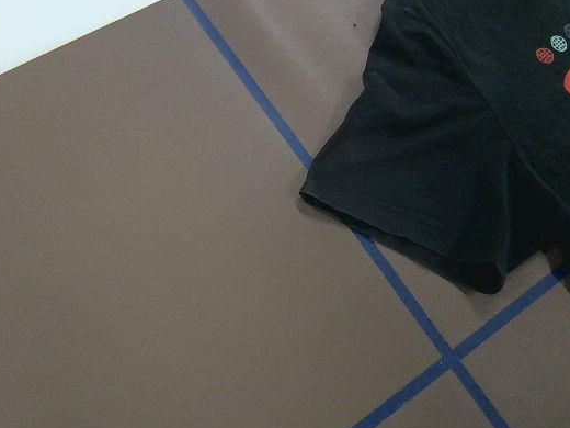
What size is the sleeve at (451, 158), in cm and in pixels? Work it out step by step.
Real size ≈ 19.3 cm
Edge pixels: (353, 105), (557, 216)
Apparent size = √((557 - 353)² + (216 - 105)²) = 232 px
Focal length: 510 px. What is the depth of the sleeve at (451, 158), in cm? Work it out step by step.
Distance = focal length × real size / apparent size = 510 × 19.3 / 232 = 42.4 cm
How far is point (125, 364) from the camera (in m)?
0.37
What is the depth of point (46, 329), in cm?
37.7
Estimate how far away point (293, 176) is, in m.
0.43
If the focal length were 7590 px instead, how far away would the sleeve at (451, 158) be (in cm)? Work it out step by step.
Distance = focal length × real size / apparent size = 7590 × 19.3 / 232 = 631.4 cm
